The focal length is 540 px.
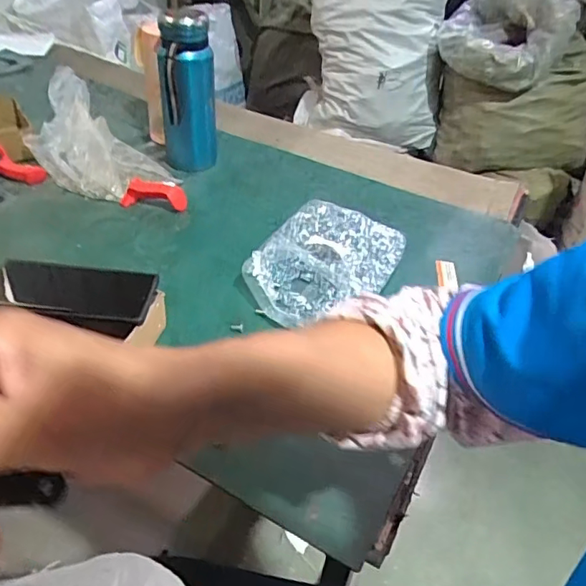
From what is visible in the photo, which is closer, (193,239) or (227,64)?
(193,239)

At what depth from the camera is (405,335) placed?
0.990ft

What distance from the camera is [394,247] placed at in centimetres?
73.0

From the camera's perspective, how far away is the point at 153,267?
2.184 feet

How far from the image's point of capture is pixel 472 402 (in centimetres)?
32.4

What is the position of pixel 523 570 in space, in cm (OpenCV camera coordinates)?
(51.7, 62.3, 122.2)

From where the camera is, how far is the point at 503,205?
922 millimetres

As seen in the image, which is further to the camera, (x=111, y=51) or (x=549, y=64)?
(x=549, y=64)

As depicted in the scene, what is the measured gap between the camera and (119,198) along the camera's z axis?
73.0 centimetres

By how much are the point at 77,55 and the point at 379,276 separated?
2.167ft

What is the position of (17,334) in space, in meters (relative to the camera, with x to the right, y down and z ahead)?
(-0.102, 0.015, 0.201)

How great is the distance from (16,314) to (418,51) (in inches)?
62.45

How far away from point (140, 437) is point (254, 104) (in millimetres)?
2323

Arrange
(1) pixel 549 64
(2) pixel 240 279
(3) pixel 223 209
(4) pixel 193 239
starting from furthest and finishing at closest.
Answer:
(1) pixel 549 64 > (3) pixel 223 209 > (4) pixel 193 239 > (2) pixel 240 279

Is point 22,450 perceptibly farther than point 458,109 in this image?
No

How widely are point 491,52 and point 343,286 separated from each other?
118.2cm

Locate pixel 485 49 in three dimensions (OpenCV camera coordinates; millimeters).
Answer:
(534, -676, 1512)

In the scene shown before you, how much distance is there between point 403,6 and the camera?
1259 millimetres

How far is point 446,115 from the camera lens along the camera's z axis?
187.0 centimetres

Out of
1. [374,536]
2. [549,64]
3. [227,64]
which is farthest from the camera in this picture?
[227,64]

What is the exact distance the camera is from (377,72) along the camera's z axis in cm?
156.3

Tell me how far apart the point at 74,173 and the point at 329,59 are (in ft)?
3.165

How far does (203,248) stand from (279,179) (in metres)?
0.222
